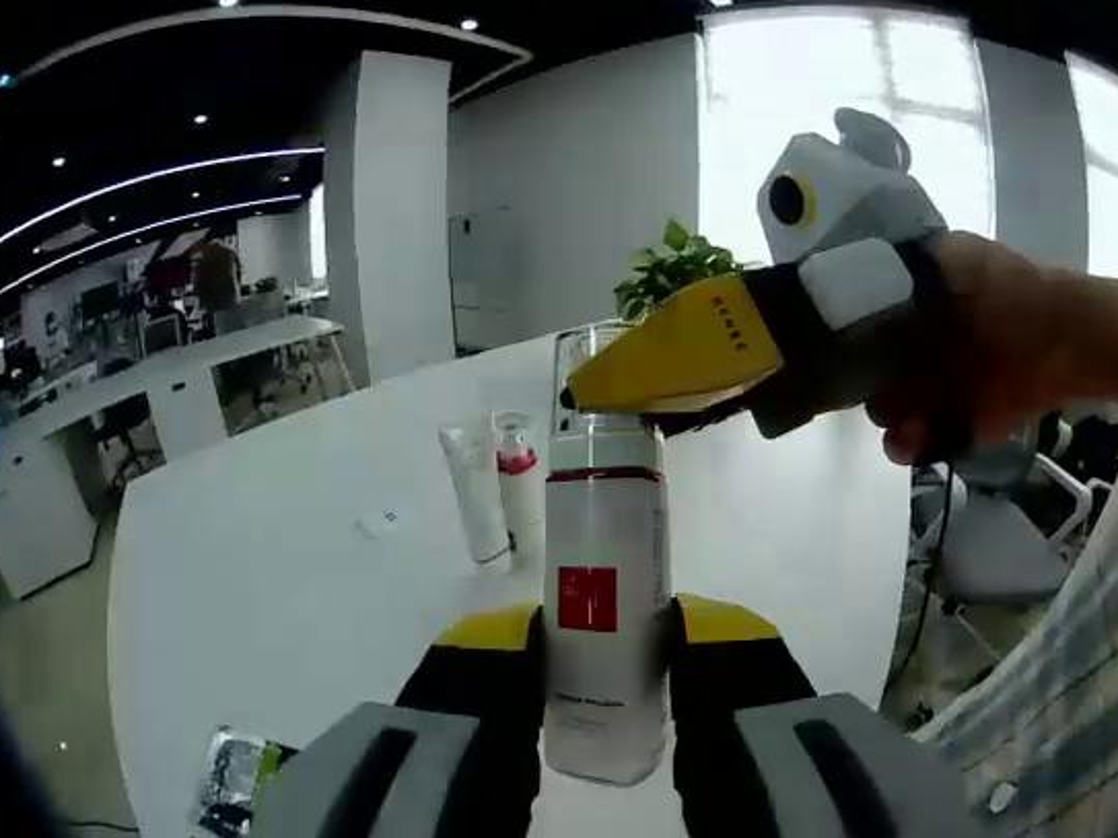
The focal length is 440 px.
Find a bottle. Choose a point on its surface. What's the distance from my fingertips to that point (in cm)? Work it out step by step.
Where the fingertips would meet: pixel (589, 572), depth ≈ 12.4 cm
Bottle: pixel (608, 550), depth ≈ 9.6 cm
Ahead = object depth - fingertip depth = 9.6 - 12.4 = -2.8 cm
Right of the fingertips ≈ 0.5 cm
Down from the fingertips ≈ -1.7 cm
Total distance = √(ahead² + right² + down²) = √((-2.8)² + 0.5² + (-1.7)²) = 3.3 cm
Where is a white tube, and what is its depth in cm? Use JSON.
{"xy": [466, 443], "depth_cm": 36.9}
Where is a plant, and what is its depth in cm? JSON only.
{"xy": [690, 258], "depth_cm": 106.4}
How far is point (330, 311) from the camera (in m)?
2.663
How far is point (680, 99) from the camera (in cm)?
220.5
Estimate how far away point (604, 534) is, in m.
0.097
